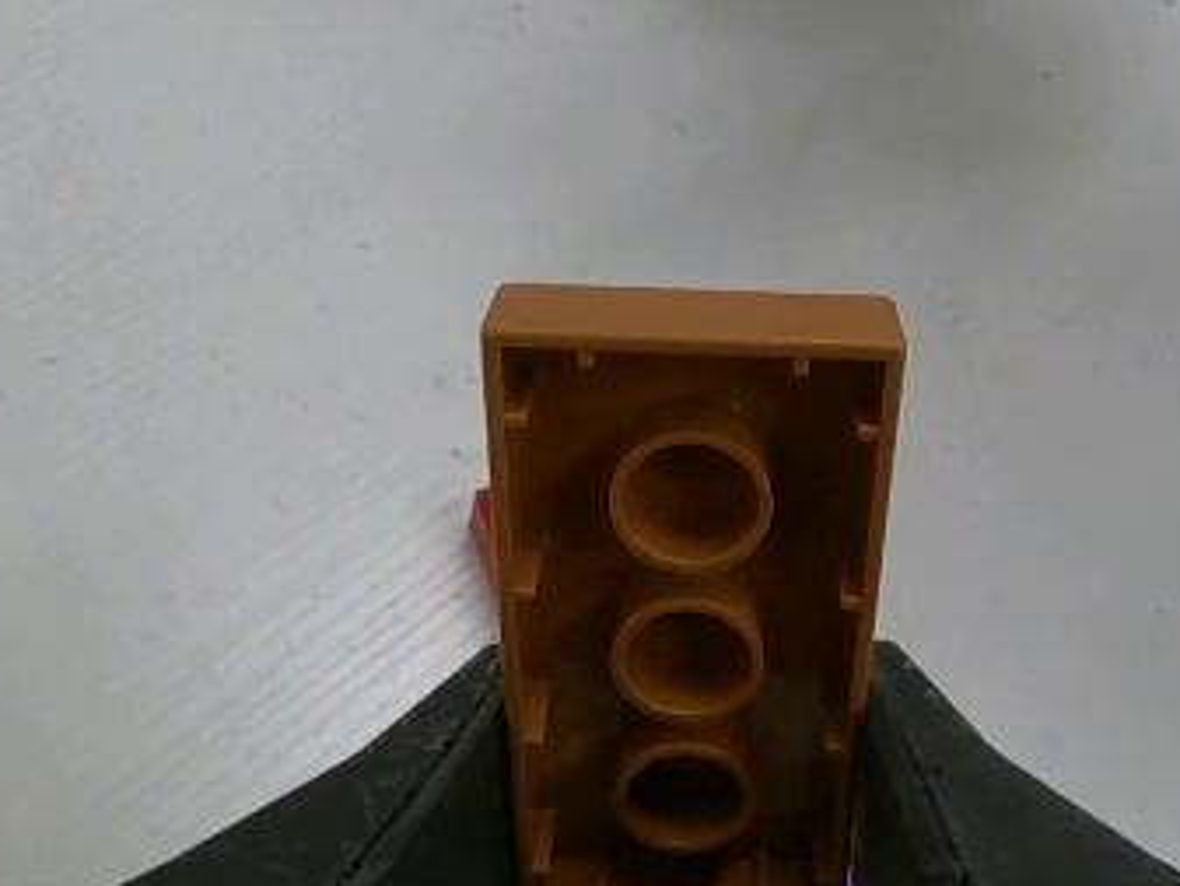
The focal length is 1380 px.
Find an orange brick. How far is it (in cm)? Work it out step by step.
Location: (688, 579)
Edge pixels: (499, 606), (877, 615)
Apparent size = √((877 − 499)² + (615 − 606)²) = 378 px
Physical size ≈ 3.2 cm
Distance = focal length × physical size / apparent size = 1380 × 3.2 / 378 = 11.7 cm
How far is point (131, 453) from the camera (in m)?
0.32
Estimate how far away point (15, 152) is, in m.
0.34
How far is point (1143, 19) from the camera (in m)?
0.47
